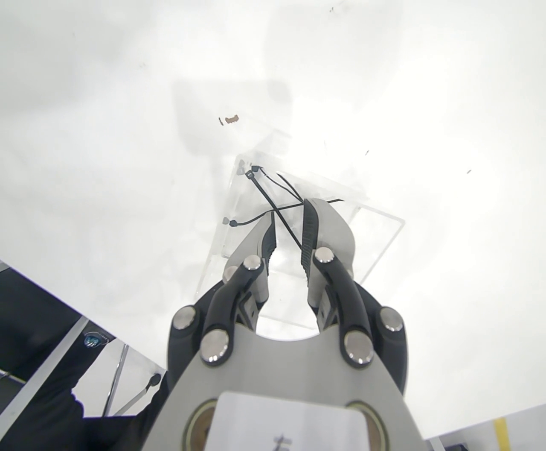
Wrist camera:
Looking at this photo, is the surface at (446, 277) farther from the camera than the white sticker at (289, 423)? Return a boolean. True
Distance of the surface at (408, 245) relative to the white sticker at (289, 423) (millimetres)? About 158 mm.
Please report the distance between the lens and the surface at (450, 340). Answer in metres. About 0.211 m.
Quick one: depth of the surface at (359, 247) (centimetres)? About 16.0 cm.
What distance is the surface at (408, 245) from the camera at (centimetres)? About 16.1 cm.
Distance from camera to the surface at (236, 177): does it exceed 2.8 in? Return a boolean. True
